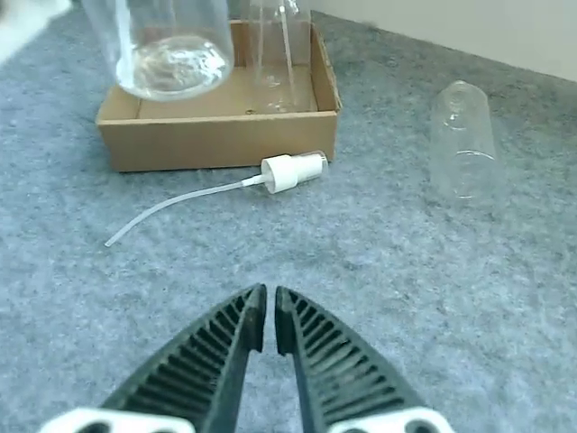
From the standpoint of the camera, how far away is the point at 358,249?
9.37 inches

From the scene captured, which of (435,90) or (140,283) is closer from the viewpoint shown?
(140,283)

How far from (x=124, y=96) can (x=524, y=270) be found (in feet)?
0.955

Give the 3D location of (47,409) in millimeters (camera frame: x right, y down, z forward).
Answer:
(-109, 84, 176)

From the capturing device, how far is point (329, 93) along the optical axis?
29.2cm

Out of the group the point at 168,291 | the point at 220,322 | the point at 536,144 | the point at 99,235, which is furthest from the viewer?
the point at 536,144

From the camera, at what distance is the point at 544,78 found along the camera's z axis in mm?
372

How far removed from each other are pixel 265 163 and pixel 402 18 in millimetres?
268

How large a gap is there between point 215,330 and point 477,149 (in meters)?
0.264

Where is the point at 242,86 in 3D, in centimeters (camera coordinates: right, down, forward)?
(-5.0, -11.6, 36.1)

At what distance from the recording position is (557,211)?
26.0 cm

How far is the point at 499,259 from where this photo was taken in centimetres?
23.4

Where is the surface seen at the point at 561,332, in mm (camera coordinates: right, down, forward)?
(131, 58, 203)

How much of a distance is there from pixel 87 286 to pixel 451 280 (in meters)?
0.198

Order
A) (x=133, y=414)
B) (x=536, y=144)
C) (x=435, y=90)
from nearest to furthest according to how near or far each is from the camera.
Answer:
1. (x=133, y=414)
2. (x=536, y=144)
3. (x=435, y=90)

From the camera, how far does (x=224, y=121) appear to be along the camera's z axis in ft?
0.841

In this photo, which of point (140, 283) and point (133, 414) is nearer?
point (133, 414)

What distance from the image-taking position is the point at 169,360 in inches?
3.55

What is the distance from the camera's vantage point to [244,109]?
1.101 ft

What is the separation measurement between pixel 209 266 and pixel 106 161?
0.415 feet

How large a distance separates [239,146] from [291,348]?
18.8 centimetres

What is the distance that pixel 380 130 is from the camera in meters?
0.319

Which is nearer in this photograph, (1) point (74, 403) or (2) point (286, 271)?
(1) point (74, 403)
